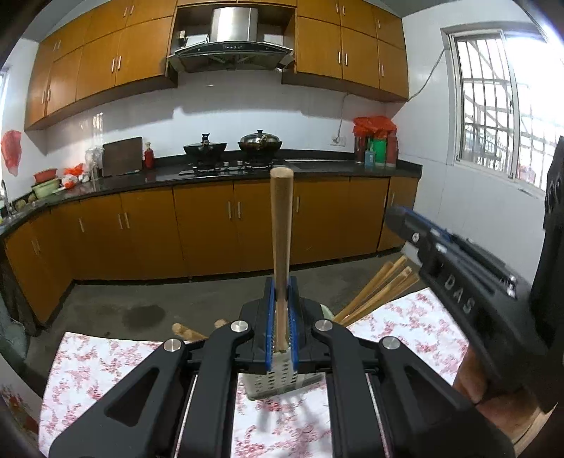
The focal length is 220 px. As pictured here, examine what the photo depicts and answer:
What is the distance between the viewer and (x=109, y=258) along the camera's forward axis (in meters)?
1.199

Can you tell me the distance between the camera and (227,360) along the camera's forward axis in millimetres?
57

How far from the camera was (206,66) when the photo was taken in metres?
1.243

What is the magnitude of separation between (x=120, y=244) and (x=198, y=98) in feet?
4.156

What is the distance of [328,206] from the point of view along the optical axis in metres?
1.479

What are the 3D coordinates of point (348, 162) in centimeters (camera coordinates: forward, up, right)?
(182.7, 59.1, 60.5)

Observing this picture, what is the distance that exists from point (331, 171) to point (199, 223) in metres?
0.922

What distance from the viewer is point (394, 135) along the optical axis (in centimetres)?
172.6

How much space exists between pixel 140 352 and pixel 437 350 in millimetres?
600

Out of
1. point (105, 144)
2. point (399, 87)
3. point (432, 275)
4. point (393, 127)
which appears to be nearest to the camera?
point (432, 275)

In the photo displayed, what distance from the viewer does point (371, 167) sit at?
1652 millimetres

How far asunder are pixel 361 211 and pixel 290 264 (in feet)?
2.166

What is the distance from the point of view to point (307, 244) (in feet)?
5.121

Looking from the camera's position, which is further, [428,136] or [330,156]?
[330,156]

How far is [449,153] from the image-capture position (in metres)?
1.239

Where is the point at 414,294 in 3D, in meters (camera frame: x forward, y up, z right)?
(0.494, -0.178, 0.364)

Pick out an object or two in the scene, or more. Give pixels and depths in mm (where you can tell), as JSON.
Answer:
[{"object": "pale perforated utensil holder", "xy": [271, 385], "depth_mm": 253}, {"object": "floral tablecloth", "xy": [88, 369]}, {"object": "wooden handle", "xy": [282, 225]}]
